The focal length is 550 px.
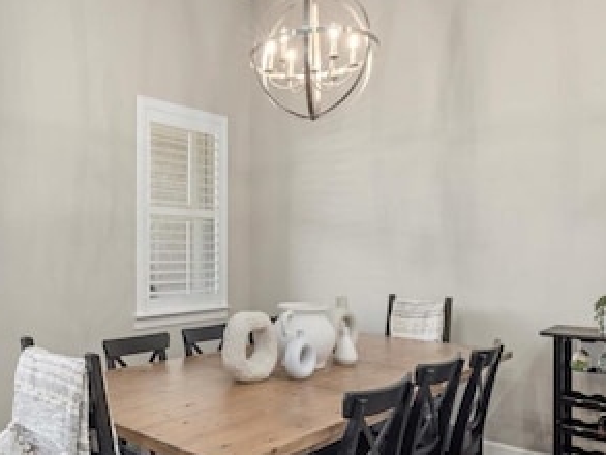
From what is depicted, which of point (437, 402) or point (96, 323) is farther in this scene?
point (96, 323)

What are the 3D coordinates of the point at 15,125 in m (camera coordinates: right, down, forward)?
(-1.78, -0.64, 3.13)

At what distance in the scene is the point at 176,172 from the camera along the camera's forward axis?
442 centimetres

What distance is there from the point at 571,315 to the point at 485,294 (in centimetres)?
47

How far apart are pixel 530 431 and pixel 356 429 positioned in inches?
97.9

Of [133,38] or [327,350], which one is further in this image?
[133,38]

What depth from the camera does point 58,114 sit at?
3397mm

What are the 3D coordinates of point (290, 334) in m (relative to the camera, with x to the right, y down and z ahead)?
(-0.08, 0.48, 2.48)

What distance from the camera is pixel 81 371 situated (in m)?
1.43

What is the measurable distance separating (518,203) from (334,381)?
6.73 ft

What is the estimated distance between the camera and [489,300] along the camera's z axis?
396 centimetres

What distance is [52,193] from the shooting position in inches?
132

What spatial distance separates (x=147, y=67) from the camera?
4093 mm

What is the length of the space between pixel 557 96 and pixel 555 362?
1595 millimetres

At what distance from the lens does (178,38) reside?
4391 millimetres

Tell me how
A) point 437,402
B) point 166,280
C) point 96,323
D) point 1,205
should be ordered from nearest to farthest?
point 437,402 < point 1,205 < point 96,323 < point 166,280

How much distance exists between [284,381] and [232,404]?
43 centimetres

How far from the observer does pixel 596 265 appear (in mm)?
3683

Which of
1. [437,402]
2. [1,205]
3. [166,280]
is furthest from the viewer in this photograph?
[166,280]

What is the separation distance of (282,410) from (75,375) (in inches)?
31.0

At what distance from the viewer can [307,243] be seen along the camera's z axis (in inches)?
187

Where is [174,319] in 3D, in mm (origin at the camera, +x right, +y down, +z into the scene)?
(-1043, 739, 4269)
